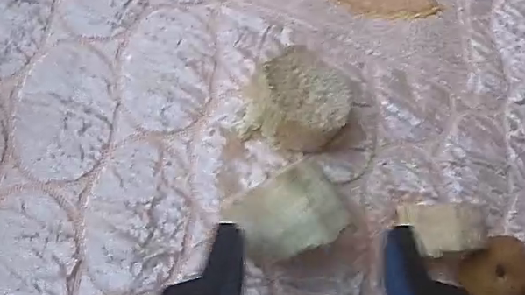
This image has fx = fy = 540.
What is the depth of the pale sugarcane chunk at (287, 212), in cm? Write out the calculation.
Physical size ~ 2.2 cm
Edge pixels: (268, 180), (310, 250)
Apparent size = sqrt((310 - 268)**2 + (250 - 180)**2) = 82 px
Distance from the camera = focal length * physical size / apparent size = 540 * 2.2 / 82 = 14.5 cm
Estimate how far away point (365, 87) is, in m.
0.186
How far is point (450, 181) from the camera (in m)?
0.184
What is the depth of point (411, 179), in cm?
17.8
